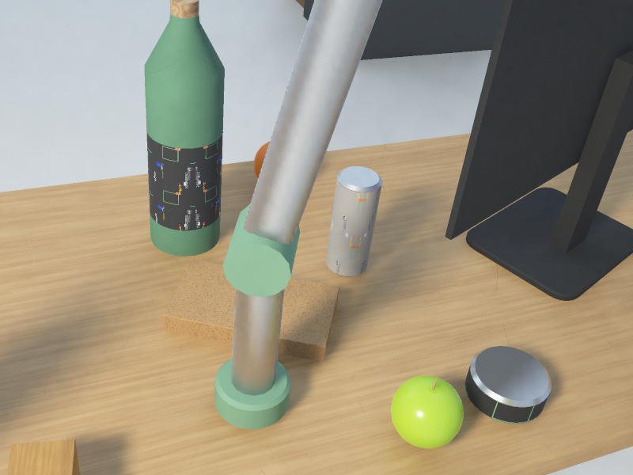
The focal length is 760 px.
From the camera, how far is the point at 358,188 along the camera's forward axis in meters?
0.871

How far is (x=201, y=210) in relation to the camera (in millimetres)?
918

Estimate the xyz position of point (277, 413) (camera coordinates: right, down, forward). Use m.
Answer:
(-0.038, 0.172, 0.746)

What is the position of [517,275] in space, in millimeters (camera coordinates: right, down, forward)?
(259, 50, 986)

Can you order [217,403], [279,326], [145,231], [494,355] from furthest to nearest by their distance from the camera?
[145,231] > [494,355] > [217,403] > [279,326]

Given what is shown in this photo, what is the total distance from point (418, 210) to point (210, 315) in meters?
0.382

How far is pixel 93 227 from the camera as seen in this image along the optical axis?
0.979 meters

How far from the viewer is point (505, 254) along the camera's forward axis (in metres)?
1.005

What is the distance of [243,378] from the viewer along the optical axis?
0.727 m

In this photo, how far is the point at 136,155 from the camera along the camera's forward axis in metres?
2.649

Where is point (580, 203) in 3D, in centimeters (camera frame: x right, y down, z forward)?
(33.6, -4.4, 97.4)

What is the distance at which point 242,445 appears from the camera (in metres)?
0.733

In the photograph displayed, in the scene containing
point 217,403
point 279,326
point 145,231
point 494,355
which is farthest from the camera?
point 145,231

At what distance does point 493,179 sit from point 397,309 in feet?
0.674

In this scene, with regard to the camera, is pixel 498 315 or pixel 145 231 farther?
pixel 145 231

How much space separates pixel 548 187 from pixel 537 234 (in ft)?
0.502

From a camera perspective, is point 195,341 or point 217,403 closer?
point 217,403

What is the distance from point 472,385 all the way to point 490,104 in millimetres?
289

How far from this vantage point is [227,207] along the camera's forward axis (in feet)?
3.426

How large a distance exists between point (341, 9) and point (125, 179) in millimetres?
640

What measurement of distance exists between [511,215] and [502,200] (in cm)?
24.8

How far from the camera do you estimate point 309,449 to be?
0.737 m
